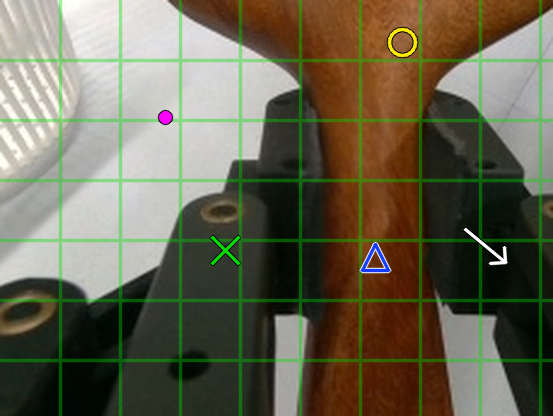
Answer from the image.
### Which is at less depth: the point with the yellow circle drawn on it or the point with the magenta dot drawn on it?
The point with the yellow circle drawn on it

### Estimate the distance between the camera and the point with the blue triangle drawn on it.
~83mm

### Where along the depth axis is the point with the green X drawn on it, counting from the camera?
~69mm

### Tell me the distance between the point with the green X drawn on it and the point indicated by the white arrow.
~42mm

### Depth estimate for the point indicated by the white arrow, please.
~76mm

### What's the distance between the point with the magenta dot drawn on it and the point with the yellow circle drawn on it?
~206mm

